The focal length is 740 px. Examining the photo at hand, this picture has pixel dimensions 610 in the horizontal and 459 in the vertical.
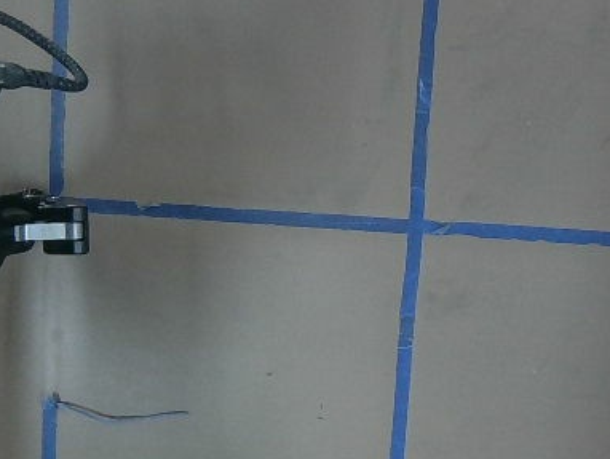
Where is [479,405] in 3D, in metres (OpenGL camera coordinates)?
(0.122, -0.123, -0.511)

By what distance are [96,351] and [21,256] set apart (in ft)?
0.27

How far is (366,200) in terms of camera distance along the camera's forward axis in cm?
50.3

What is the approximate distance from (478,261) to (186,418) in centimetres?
23.1

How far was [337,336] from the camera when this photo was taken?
20.18 inches

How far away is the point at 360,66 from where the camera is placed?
49.6cm

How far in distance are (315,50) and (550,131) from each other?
16.6cm

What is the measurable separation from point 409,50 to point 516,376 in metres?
0.23

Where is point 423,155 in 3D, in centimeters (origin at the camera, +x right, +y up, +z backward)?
(8.0, 4.9, -49.9)

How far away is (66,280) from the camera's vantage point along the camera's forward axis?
0.52 meters

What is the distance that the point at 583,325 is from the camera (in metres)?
0.50

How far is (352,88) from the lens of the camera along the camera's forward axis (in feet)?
1.63

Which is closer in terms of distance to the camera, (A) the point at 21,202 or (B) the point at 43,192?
(A) the point at 21,202

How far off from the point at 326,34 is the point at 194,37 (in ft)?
0.29

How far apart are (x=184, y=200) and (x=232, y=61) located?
9.8 cm

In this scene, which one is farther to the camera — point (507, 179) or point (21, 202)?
point (507, 179)

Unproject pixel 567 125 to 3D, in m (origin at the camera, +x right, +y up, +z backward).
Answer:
(0.176, 0.070, -0.491)

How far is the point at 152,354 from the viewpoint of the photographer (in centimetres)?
52.1

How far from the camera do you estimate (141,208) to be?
51.3 cm

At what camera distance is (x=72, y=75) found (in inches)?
19.94

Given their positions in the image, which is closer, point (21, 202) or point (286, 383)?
point (21, 202)
